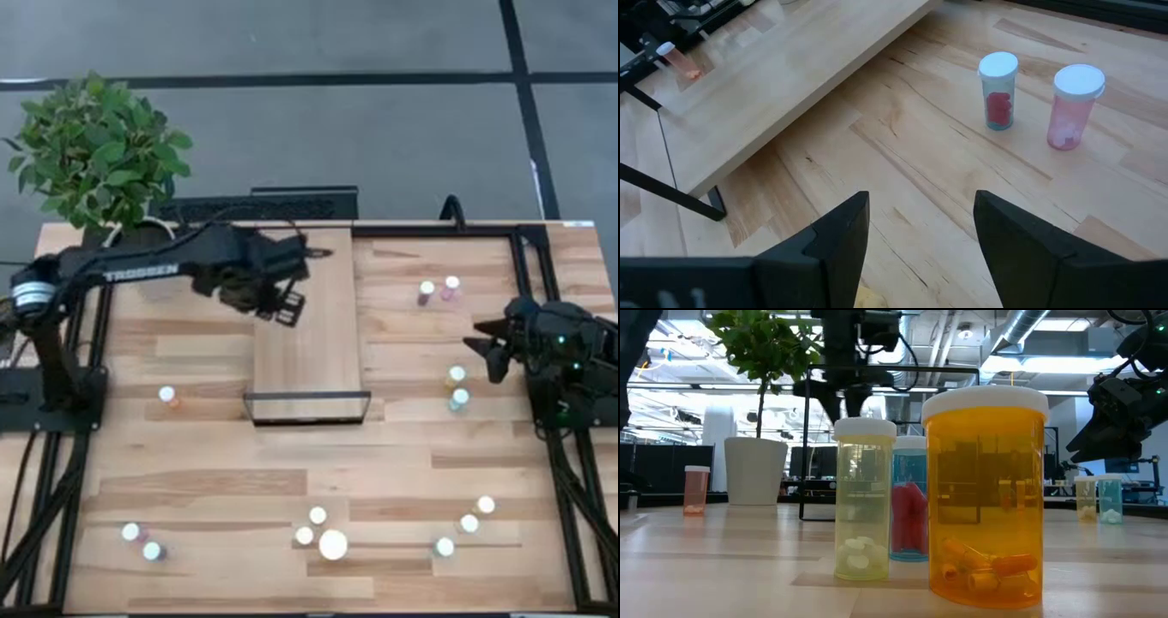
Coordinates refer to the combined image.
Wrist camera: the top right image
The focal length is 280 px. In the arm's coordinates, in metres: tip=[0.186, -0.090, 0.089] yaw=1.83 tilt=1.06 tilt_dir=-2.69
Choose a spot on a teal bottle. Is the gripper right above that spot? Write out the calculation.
Teal bottle: pixel (999, 90)
Where the gripper would land: (964, 273)
Offset right in the image ~ 0.049 m
Offset up in the image ~ 0.109 m
Image right, in the arm's axes = (cos(yaw), sin(yaw)) = (cos(1.83), sin(1.83)) = (-0.256, 0.967)
Image up, in the arm's axes = (-sin(yaw), cos(yaw)) = (-0.967, -0.256)
Move = offset right * image right + offset up * image up = 0.049 * (-0.256, 0.967) + 0.109 * (-0.967, -0.256) = (-0.118, 0.019) m
Goal = tip + move = (0.186, -0.090) + (-0.118, 0.019) = (0.068, -0.071) m
Distance to move = sqrt((-0.118)**2 + 0.019**2) = 0.120 m
Lined up (within 0.02 m)? 0.120 >= 0.02, so no
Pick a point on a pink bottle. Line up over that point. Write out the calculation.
Pink bottle: pixel (1075, 105)
Where the gripper would land: (964, 273)
Offset right in the image ~ 0.088 m
Offset up in the image ~ 0.079 m
Image right, in the arm's axes = (cos(yaw), sin(yaw)) = (cos(1.83), sin(1.83)) = (-0.256, 0.967)
Image up, in the arm's axes = (-sin(yaw), cos(yaw)) = (-0.967, -0.256)
Move = offset right * image right + offset up * image up = 0.088 * (-0.256, 0.967) + 0.079 * (-0.967, -0.256) = (-0.099, 0.065) m
Goal = tip + move = (0.186, -0.090) + (-0.099, 0.065) = (0.087, -0.025) m
Distance to move = sqrt((-0.099)**2 + 0.065**2) = 0.118 m
Already lined up (within 0.02 m)? 0.118 >= 0.02, so no
